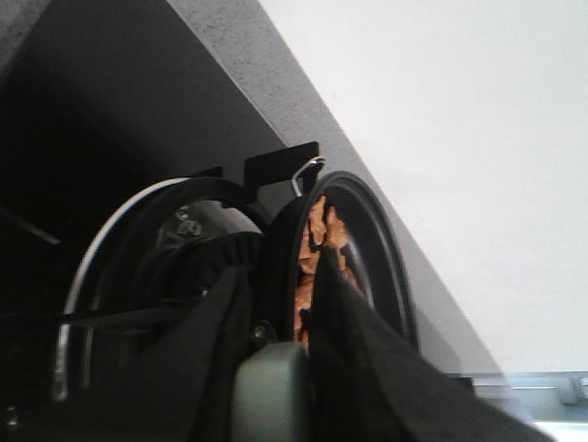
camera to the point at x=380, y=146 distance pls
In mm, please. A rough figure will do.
514 millimeters.
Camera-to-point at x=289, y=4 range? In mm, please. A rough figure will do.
381 millimeters.
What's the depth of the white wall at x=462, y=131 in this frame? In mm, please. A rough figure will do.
476 millimeters.
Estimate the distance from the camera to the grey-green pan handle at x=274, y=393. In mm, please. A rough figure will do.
94 millimeters.
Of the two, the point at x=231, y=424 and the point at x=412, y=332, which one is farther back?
The point at x=412, y=332.
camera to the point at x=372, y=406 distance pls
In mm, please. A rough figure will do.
69 millimeters.
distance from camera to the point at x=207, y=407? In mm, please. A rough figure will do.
71 millimeters.
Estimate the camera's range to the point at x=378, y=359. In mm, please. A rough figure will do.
79 millimeters.
